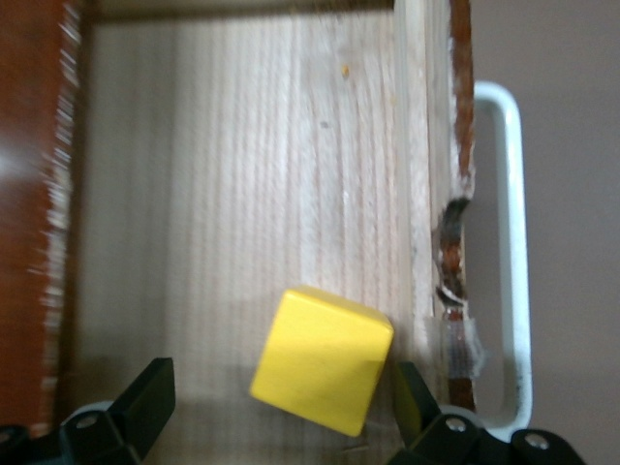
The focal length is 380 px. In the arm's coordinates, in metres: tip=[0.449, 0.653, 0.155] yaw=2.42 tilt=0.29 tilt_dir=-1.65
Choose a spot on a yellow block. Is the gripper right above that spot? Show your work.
Yellow block: pixel (322, 363)
Spot straight below the gripper: (291, 366)
Error right in the image ≈ 0.014 m
Error up in the image ≈ 0.001 m
Image right, in the arm's axes = (cos(yaw), sin(yaw)) = (cos(2.42), sin(2.42)) = (-0.751, 0.661)
Image up, in the arm's axes = (-sin(yaw), cos(yaw)) = (-0.661, -0.751)
Move = error right × image right + error up × image up = 0.014 × (-0.751, 0.661) + 0.001 × (-0.661, -0.751) = (-0.011, 0.009) m
Goal = tip + move = (0.449, 0.653) + (-0.011, 0.009) = (0.438, 0.662) m
Length of the move = √((-0.011)² + 0.009²) = 0.014 m
Lined up (within 0.02 m)? 0.014 < 0.02, so yes
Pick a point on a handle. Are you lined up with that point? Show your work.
Handle: pixel (494, 99)
Spot straight below the gripper: (291, 366)
Error right in the image ≈ 0.099 m
Error up in the image ≈ 0.125 m
Image right, in the arm's axes = (cos(yaw), sin(yaw)) = (cos(2.42), sin(2.42)) = (-0.751, 0.661)
Image up, in the arm's axes = (-sin(yaw), cos(yaw)) = (-0.661, -0.751)
Move = error right × image right + error up × image up = 0.099 × (-0.751, 0.661) + 0.125 × (-0.661, -0.751) = (-0.157, -0.028) m
Goal = tip + move = (0.449, 0.653) + (-0.157, -0.028) = (0.292, 0.625) m
Length of the move = √((-0.157)² + (-0.028)²) = 0.159 m
Lined up (within 0.02 m)? 0.159 ≥ 0.02, so no
